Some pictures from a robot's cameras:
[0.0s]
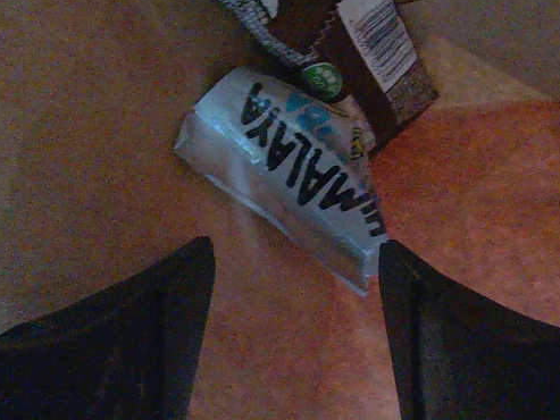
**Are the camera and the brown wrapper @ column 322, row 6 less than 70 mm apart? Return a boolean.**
false

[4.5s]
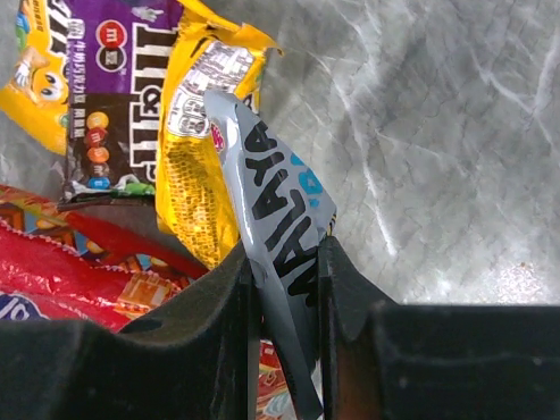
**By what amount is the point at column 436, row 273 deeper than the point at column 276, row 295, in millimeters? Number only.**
79

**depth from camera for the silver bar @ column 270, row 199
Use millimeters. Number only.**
119

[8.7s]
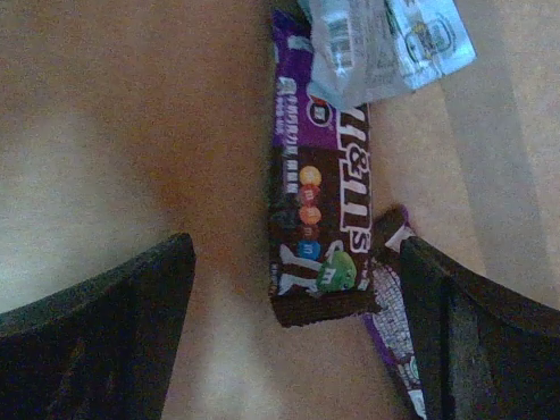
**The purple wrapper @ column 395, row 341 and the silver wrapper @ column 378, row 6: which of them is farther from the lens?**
purple wrapper

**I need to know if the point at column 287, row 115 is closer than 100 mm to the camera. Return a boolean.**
false

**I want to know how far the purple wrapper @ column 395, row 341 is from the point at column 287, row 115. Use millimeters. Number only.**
123

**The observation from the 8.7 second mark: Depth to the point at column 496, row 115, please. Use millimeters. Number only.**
218

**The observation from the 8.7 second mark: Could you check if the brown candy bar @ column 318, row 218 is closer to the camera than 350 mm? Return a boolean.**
true

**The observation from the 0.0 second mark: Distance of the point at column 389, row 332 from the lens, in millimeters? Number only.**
125

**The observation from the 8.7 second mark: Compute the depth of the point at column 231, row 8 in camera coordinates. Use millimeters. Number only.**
168

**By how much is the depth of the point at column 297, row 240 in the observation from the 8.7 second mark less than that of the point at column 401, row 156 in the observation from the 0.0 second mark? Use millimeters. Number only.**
27

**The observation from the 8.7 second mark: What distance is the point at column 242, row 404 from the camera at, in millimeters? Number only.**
176

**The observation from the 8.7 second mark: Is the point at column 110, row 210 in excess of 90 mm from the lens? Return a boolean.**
true

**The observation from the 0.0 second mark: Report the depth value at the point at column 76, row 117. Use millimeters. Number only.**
125

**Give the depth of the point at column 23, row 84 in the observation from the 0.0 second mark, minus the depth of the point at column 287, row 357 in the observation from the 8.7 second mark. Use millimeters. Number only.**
-78

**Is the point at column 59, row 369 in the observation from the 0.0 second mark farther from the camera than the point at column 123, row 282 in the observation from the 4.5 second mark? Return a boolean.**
false

